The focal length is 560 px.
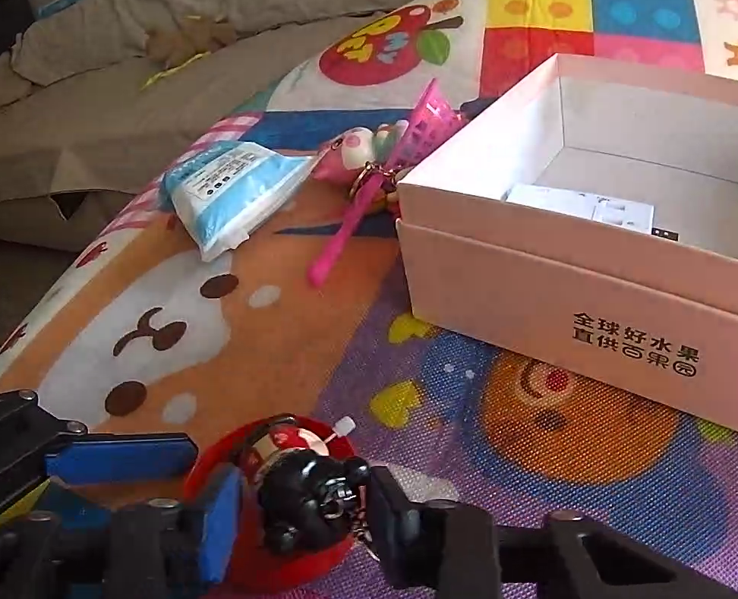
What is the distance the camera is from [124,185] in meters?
1.103

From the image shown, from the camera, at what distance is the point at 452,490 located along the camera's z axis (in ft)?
0.611

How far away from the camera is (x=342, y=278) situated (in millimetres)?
296

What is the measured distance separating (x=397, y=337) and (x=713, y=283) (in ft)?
0.452

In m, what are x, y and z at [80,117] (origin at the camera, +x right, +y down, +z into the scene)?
(-0.698, -0.468, 1.227)

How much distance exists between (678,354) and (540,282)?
0.056 meters

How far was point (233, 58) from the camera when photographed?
120.1 cm

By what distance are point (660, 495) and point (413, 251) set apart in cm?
13.3

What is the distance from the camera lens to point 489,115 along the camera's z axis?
26.0 centimetres

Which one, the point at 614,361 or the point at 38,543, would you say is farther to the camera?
the point at 614,361

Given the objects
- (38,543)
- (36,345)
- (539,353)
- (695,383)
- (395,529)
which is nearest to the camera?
(38,543)

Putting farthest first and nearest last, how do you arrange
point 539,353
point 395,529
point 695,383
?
point 539,353, point 695,383, point 395,529

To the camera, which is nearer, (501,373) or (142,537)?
(142,537)

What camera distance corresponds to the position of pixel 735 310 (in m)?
0.152

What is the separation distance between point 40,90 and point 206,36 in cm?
96.0

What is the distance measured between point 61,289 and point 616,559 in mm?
380

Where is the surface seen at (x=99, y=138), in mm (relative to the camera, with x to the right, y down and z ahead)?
(-550, -347, 1055)

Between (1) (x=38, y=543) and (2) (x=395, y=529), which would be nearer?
(1) (x=38, y=543)

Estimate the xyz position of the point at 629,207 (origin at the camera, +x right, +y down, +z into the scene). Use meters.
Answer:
(0.132, -0.048, 0.264)

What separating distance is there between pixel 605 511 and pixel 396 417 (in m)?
0.087

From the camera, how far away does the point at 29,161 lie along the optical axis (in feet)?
4.080

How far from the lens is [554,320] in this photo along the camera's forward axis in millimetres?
203

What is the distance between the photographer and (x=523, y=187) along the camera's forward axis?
294 millimetres
